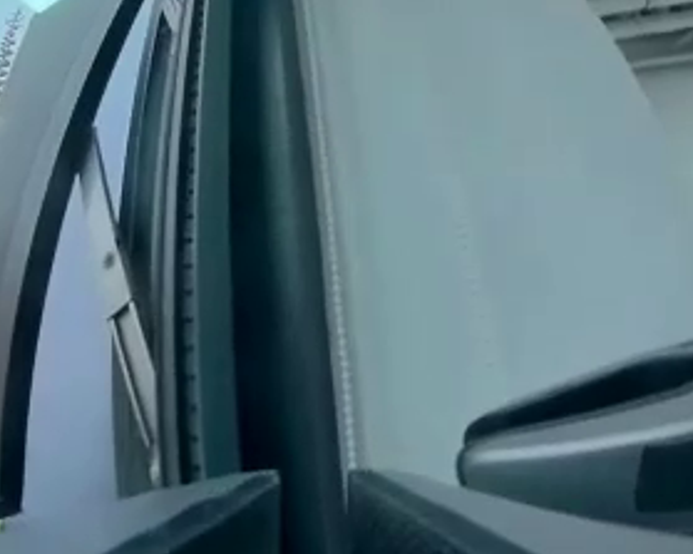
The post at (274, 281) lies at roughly twenty-two centimetres from the camera.
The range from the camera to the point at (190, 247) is nineteen centimetres.
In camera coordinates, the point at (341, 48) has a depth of twenty-nine centimetres.
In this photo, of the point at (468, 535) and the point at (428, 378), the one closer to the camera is the point at (468, 535).
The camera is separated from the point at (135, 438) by twenty-two centimetres.
